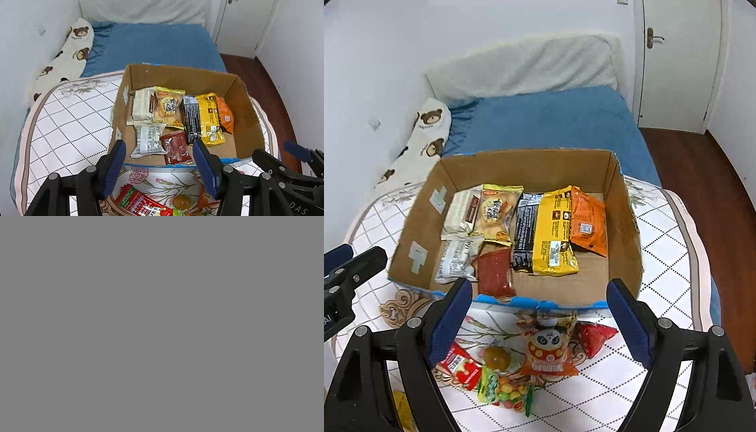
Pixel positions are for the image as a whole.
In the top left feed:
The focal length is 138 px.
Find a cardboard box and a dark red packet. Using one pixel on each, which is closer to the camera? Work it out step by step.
Cardboard box: pixel (135, 79), depth: about 37.8 cm
Dark red packet: pixel (176, 148), depth: about 31.3 cm
Comparison: 31.3 < 37.8
Closer to the camera: dark red packet
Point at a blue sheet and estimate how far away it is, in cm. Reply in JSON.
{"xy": [158, 48], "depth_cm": 109.6}
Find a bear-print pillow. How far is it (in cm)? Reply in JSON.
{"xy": [67, 56], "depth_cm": 92.9}
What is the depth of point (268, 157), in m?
0.097
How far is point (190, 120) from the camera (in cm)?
33.9
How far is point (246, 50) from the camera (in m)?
1.718
